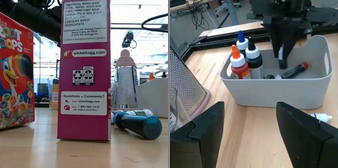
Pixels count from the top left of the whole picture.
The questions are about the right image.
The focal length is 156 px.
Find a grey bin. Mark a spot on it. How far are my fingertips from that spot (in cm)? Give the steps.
Where the fingertips would meet: pixel (251, 109), depth ≈ 11.0 cm
Grey bin: pixel (317, 81), depth ≈ 22.8 cm
Ahead = object depth - fingertip depth = 22.8 - 11.0 = 11.8 cm
Right of the fingertips ≈ 10.9 cm
Down from the fingertips ≈ -2.1 cm
Distance = √(ahead² + right² + down²) = √(11.8² + 10.9² + (-2.1)²) = 16.2 cm
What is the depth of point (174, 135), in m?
0.06
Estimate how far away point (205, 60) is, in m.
0.53
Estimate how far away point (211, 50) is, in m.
0.57
